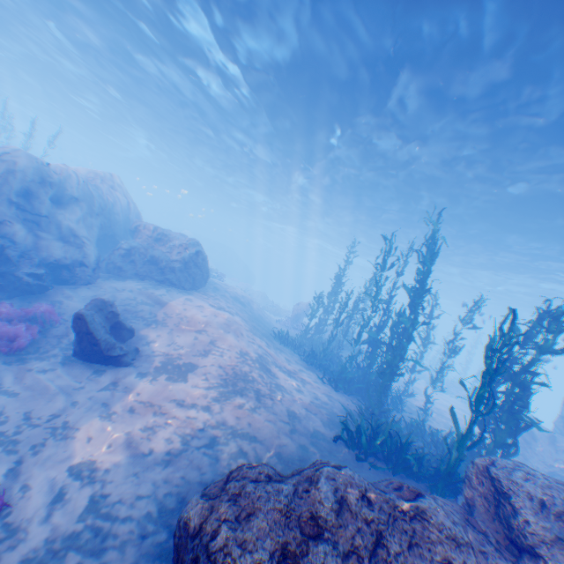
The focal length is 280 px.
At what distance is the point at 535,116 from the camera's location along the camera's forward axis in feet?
35.0

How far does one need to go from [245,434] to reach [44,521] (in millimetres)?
3548

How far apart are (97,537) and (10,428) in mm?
3085

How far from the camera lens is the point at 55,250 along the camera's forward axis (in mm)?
11258

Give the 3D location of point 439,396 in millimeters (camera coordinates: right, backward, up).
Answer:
(12525, -22453, -9086)

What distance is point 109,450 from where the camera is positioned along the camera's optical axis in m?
5.56

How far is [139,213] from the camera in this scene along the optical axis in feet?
67.0

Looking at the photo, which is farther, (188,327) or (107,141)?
(107,141)

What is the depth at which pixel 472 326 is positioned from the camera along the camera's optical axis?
11.7 m

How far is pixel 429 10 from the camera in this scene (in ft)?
28.8

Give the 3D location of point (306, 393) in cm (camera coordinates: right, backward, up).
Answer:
(83, -968, -383)

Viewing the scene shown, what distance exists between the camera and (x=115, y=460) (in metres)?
5.40

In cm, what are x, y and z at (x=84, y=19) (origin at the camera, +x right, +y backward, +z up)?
(-1139, -1623, 1509)

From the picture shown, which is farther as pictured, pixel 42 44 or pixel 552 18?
pixel 42 44

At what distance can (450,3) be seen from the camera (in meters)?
8.37

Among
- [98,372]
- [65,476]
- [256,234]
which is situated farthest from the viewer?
[256,234]

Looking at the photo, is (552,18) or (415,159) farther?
(415,159)

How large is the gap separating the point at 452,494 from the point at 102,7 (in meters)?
24.4

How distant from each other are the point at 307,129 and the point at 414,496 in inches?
722

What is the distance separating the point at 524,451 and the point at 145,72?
30.8m

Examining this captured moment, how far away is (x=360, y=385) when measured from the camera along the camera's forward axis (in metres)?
11.7

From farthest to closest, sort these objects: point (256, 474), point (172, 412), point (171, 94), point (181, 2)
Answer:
point (171, 94) → point (181, 2) → point (172, 412) → point (256, 474)

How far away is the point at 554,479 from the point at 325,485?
4.26m
